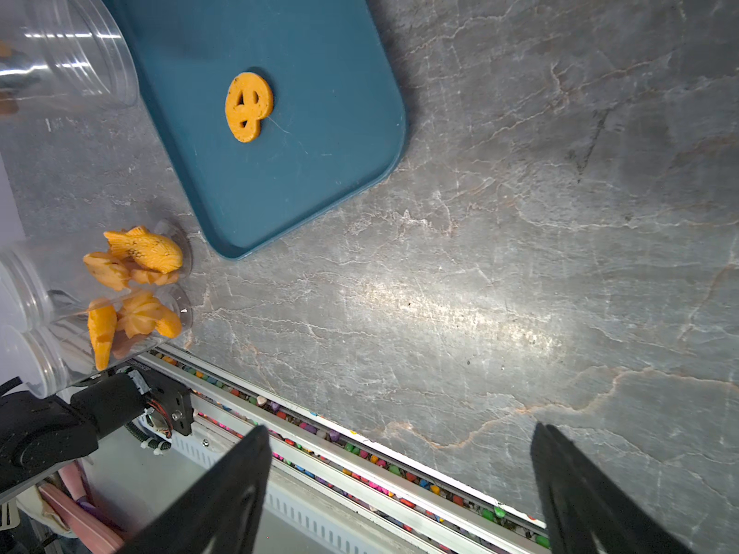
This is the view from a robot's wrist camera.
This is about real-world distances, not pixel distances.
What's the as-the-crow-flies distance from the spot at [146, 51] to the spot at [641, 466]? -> About 485 millimetres.
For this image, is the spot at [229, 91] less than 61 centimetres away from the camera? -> Yes
